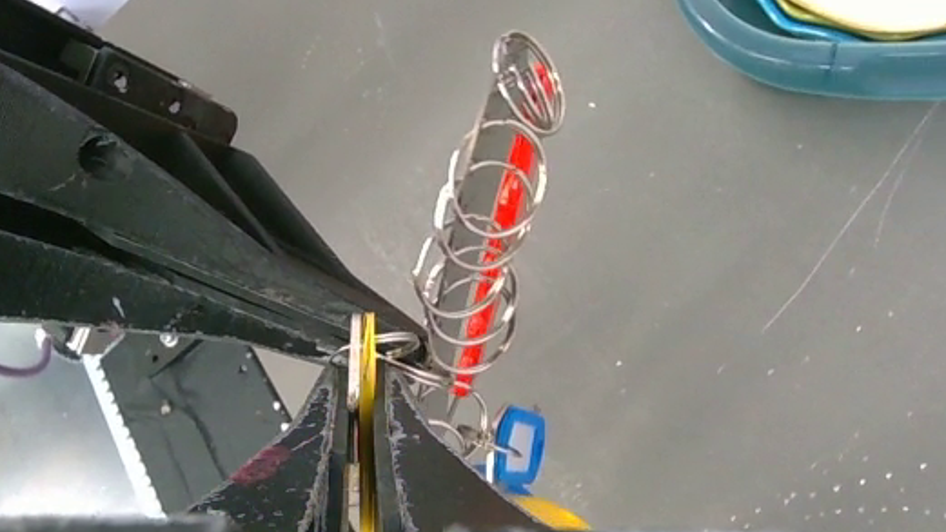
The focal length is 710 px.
- Tell me, which is closer to the gripper's fingertips: the teal tray at pixel column 854, row 68 or the yellow-headed key at pixel column 369, row 358?
- the yellow-headed key
- Moving the red clip at pixel column 483, row 289 toward the teal tray at pixel column 854, row 68: is that a move to the left or to the right in this view?
- right
- in the photo, does the teal tray at pixel column 854, row 68 have to go down or up to get to the red clip at pixel column 483, row 289?
- down
- If the teal tray at pixel column 854, row 68 were pushed to the red clip at pixel column 483, row 289, would it move closer to the viewer or farther from the viewer?
- closer
